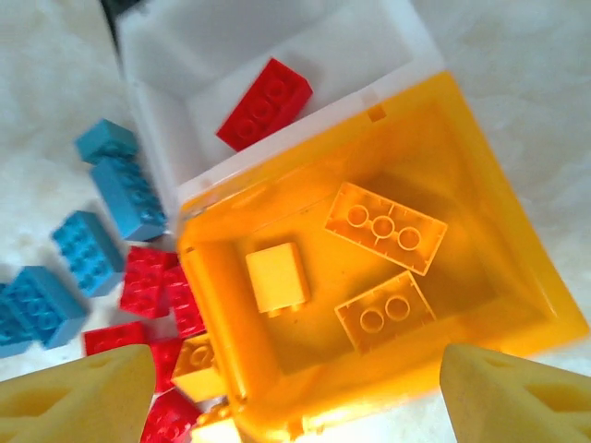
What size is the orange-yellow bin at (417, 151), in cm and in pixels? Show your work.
Actual size ≈ 17.4 cm
Edges: (215, 352), (517, 201)
Apparent size = sqrt((517 - 215)^2 + (352 - 201)^2) = 338 px
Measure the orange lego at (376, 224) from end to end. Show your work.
Actual size ≈ 6.4 cm
Edges: (332, 206), (436, 250)
Apparent size = sqrt((436 - 332)^2 + (250 - 206)^2) = 113 px
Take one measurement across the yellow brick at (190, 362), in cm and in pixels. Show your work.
Actual size ≈ 4.0 cm
Edges: (184, 342), (203, 399)
Apparent size = sqrt((203 - 184)^2 + (399 - 342)^2) = 60 px
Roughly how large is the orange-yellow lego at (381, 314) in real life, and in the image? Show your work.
Actual size ≈ 4.7 cm
Edges: (347, 332), (421, 294)
Apparent size = sqrt((421 - 347)^2 + (332 - 294)^2) = 83 px
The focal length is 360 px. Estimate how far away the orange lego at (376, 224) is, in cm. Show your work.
Distance from the camera = focal length * actual size / apparent size = 360 * 6.4 / 113 = 20.4 cm
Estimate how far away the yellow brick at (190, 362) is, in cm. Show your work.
Distance from the camera = focal length * actual size / apparent size = 360 * 4.0 / 60 = 24.0 cm
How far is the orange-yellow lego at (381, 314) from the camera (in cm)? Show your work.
Distance from the camera = focal length * actual size / apparent size = 360 * 4.7 / 83 = 20.4 cm
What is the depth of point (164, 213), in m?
0.273
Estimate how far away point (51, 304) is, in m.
0.281
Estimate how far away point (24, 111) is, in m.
0.338
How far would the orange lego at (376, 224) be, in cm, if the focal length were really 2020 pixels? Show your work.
Distance from the camera = focal length * actual size / apparent size = 2020 * 6.4 / 113 = 114.4 cm
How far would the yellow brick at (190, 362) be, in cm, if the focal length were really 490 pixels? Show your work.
Distance from the camera = focal length * actual size / apparent size = 490 * 4.0 / 60 = 32.7 cm
